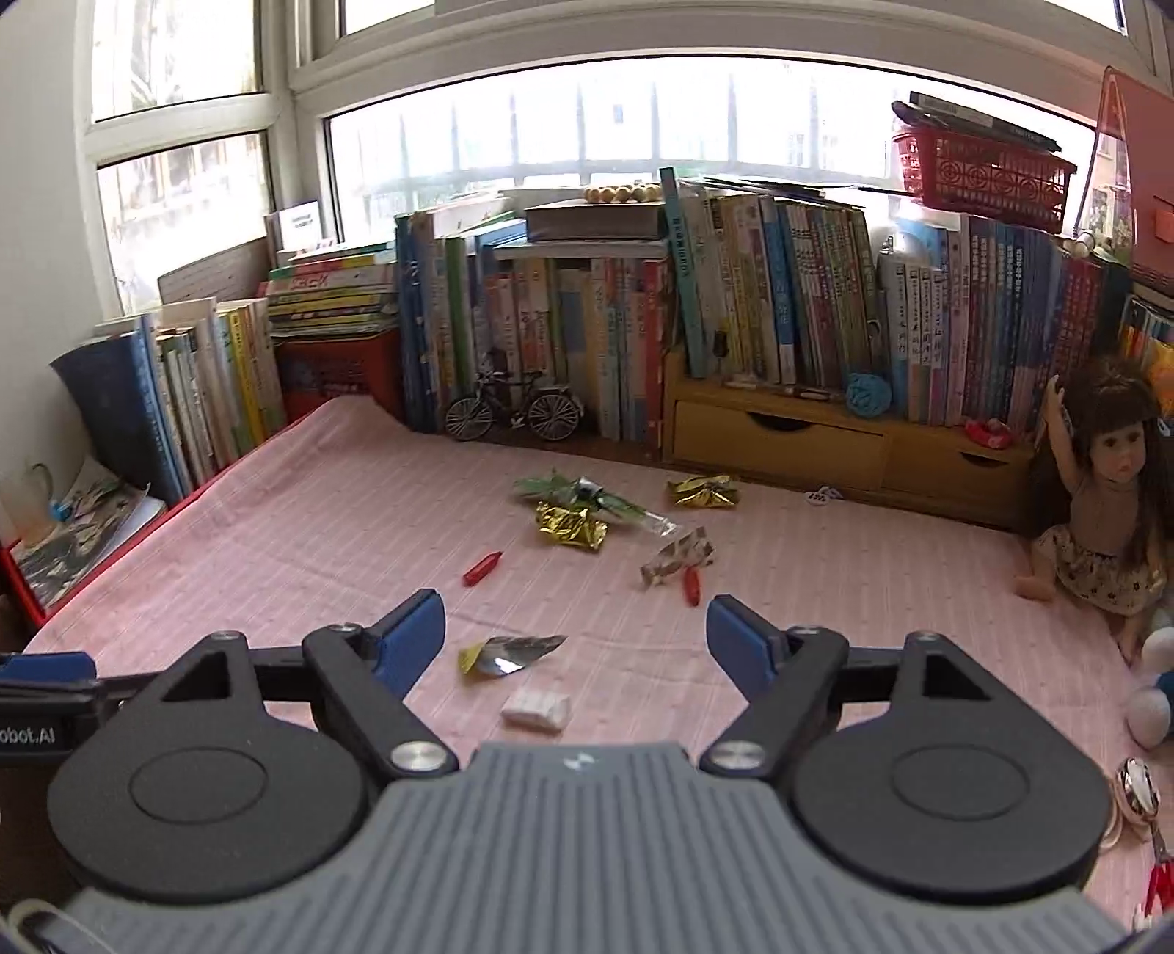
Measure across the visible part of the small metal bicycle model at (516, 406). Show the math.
Real span: about 16.4 cm
Edges: (450, 406), (582, 406)
Span in pixels = 582 - 450 = 132 px
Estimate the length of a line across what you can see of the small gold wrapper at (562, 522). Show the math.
Real span: about 6.7 cm
Edges: (536, 516), (606, 533)
Span in pixels = sqrt((606 - 536)^2 + (533 - 516)^2) = 72 px
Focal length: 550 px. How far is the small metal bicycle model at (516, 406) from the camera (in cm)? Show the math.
Depth = focal length * real span / span in pixels = 550 * 16.4 / 132 = 68.3 cm
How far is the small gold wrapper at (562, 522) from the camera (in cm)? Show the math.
Depth = focal length * real span / span in pixels = 550 * 6.7 / 72 = 51.2 cm
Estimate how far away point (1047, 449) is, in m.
0.389
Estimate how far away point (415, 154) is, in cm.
84.8
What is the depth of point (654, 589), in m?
0.449
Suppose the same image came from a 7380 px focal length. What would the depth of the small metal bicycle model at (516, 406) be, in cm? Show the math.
Depth = focal length * real span / span in pixels = 7380 * 16.4 / 132 = 916.9 cm
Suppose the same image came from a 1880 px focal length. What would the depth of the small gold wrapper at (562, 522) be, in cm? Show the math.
Depth = focal length * real span / span in pixels = 1880 * 6.7 / 72 = 174.9 cm
